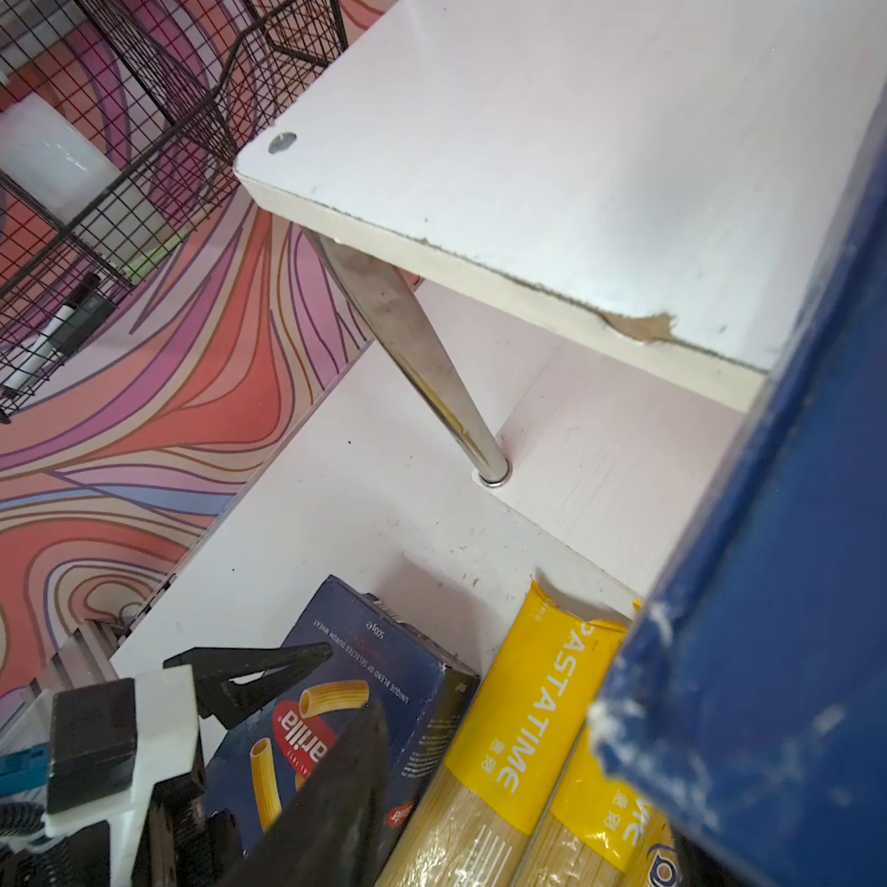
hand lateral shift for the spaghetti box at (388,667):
Left: 9.2 cm.
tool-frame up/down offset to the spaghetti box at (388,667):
Down: 22.4 cm.
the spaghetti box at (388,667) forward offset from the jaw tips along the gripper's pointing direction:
20.3 cm.
